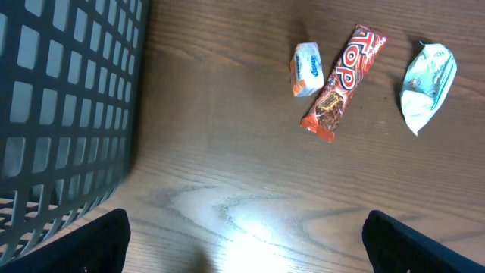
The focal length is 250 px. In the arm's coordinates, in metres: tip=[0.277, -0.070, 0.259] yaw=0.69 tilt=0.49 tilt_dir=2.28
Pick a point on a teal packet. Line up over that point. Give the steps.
Teal packet: at (432, 69)
Where the gripper would land: (245, 167)
Error right in the image: about 0.242 m
Error up in the image: about 0.133 m
Image right, in the arm's axes = (cos(yaw), sin(yaw)) = (cos(0.69), sin(0.69)) = (0.771, 0.637)
Image up, in the arm's axes = (-sin(yaw), cos(yaw)) = (-0.637, 0.771)
Move = error right * image right + error up * image up = 0.242 * (0.771, 0.637) + 0.133 * (-0.637, 0.771) = (0.102, 0.257) m
Target = tip + move = (0.277, -0.070) + (0.102, 0.257) = (0.379, 0.187) m
Distance to move = sqrt(0.102^2 + 0.257^2) = 0.277 m
Lined up before the move (within 0.02 m)? 0.277 >= 0.02, so no
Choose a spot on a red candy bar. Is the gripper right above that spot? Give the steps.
Red candy bar: at (320, 120)
Where the gripper would land: (245, 167)
Error right in the image: about 0.104 m
Error up in the image: about 0.066 m
Image right, in the arm's axes = (cos(yaw), sin(yaw)) = (cos(0.69), sin(0.69)) = (0.771, 0.637)
Image up, in the arm's axes = (-sin(yaw), cos(yaw)) = (-0.637, 0.771)
Move = error right * image right + error up * image up = 0.104 * (0.771, 0.637) + 0.066 * (-0.637, 0.771) = (0.038, 0.117) m
Target = tip + move = (0.277, -0.070) + (0.038, 0.117) = (0.315, 0.047) m
Distance to move = sqrt(0.038^2 + 0.117^2) = 0.123 m
Lined up (within 0.02 m)? 0.123 >= 0.02, so no
